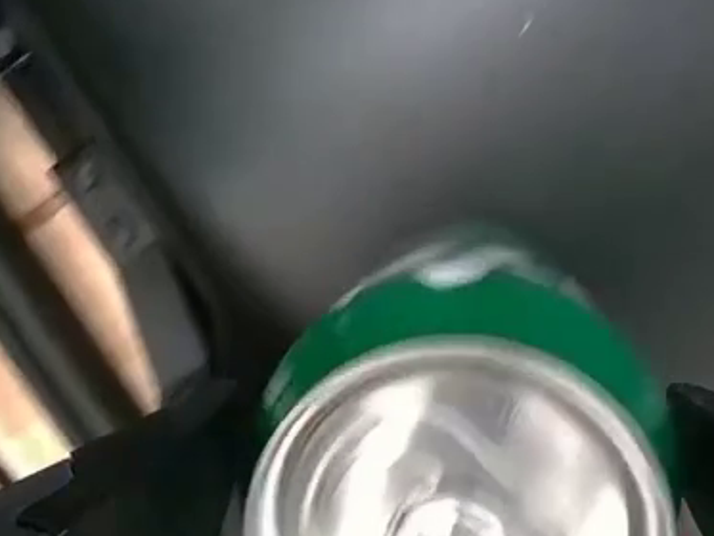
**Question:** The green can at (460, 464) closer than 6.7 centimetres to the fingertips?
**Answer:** Yep.

